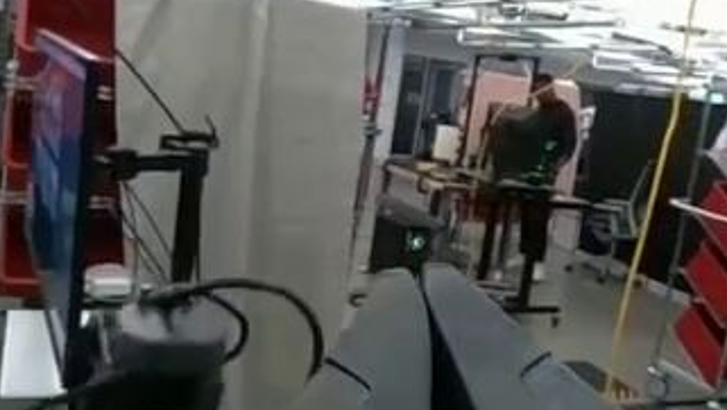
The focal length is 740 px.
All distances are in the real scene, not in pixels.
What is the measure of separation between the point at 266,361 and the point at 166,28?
3.987ft

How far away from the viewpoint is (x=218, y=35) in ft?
7.00

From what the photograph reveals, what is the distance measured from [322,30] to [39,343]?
4.634ft

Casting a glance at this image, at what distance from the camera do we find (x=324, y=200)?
2496 millimetres

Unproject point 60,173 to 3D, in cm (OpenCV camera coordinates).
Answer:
(-43.7, -4.6, 102.6)

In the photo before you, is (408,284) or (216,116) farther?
(216,116)

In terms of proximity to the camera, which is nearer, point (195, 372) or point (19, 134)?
point (195, 372)

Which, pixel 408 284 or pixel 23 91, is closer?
pixel 408 284

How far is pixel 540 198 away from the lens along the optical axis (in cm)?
544.7

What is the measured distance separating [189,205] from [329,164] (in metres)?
1.05

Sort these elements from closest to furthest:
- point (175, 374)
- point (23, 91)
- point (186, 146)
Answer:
point (175, 374)
point (186, 146)
point (23, 91)

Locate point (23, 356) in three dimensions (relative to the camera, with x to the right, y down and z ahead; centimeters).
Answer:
(-56.1, 25.0, 118.3)

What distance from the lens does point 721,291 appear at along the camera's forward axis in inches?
158.82

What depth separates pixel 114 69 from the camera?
2001 millimetres

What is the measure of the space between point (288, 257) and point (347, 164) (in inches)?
14.78

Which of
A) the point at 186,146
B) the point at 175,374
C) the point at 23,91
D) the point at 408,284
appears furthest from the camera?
the point at 23,91

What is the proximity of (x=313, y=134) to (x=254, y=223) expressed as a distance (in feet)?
1.14

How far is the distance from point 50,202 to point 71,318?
0.805 ft

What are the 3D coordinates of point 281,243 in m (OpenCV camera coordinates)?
(-0.277, 0.128, 2.454)

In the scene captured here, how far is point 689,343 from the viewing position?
4261 millimetres

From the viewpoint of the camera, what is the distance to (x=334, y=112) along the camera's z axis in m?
2.41

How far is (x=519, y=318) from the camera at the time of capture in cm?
546.9

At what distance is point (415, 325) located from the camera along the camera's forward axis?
85 millimetres
